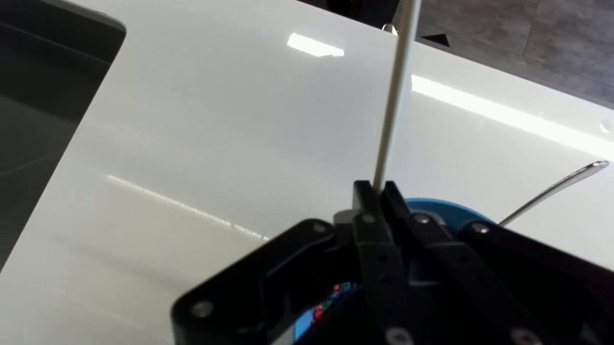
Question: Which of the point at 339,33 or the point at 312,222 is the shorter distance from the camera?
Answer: The point at 312,222.

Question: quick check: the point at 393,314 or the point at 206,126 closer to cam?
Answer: The point at 393,314.

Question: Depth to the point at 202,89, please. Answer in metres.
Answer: 0.333 m.

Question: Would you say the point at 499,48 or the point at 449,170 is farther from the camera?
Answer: The point at 499,48.

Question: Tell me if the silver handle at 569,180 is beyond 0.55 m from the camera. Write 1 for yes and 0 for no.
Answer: 0

